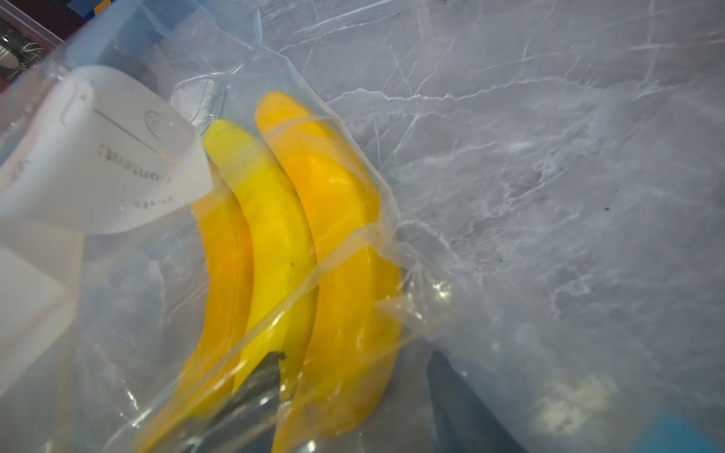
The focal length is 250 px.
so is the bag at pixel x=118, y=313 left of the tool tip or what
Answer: yes
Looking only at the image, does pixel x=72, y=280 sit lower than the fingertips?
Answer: no
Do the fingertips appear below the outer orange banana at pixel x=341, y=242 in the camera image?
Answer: yes
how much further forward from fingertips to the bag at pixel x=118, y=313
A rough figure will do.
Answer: 3in
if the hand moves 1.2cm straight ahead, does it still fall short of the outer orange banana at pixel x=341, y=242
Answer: yes
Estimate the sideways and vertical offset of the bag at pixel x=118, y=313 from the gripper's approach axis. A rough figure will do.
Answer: left 7in / down 2in
